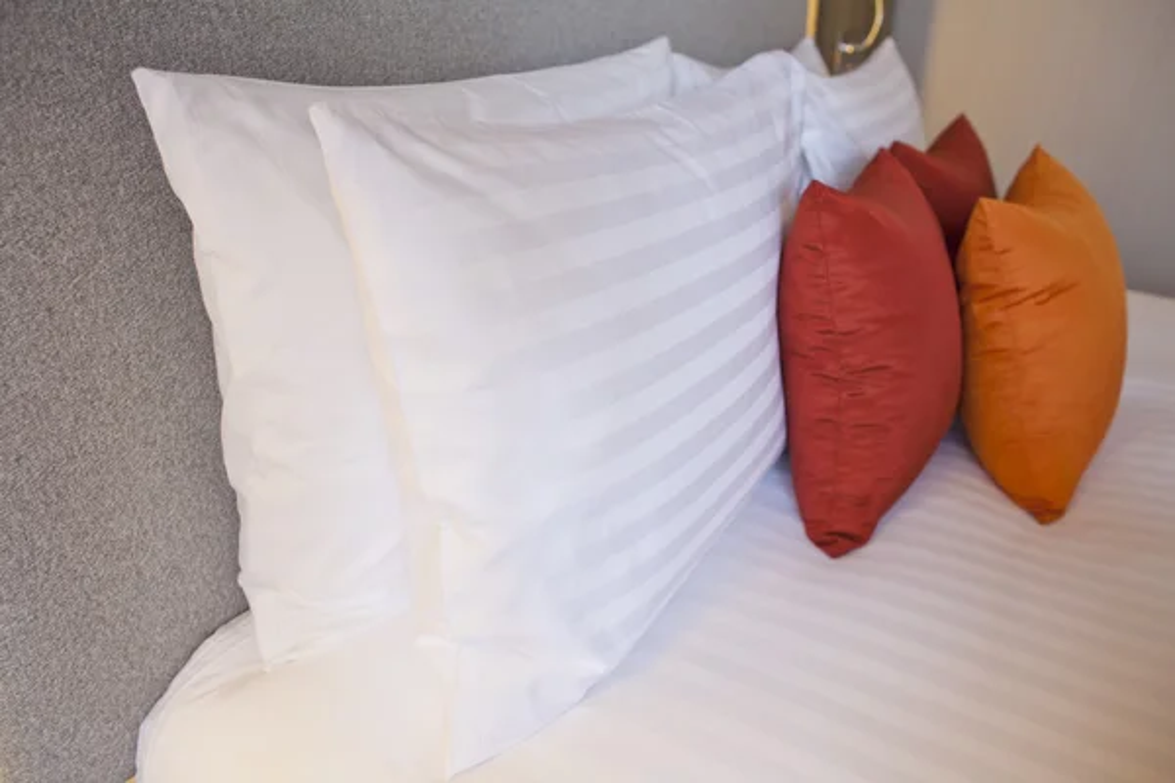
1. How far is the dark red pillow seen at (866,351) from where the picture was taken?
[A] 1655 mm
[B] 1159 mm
B
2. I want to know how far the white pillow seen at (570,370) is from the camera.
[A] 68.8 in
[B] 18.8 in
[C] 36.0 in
C
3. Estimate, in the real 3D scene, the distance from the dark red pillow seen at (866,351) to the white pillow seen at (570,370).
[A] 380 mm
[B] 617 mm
A
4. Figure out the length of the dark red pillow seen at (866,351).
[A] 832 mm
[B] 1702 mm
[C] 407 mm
C
